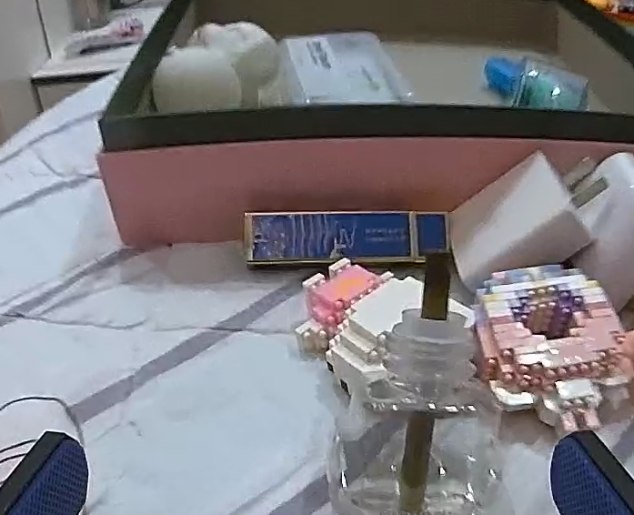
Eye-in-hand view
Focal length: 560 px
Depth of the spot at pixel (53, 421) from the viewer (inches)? approximately 6.3 inches
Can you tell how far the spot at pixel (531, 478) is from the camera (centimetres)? approximately 14.8 centimetres
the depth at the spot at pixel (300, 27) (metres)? approximately 0.388 metres
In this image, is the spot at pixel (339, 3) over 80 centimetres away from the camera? no
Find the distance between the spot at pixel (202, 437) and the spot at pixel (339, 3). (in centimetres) approximately 32.9 centimetres
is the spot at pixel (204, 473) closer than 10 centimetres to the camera no
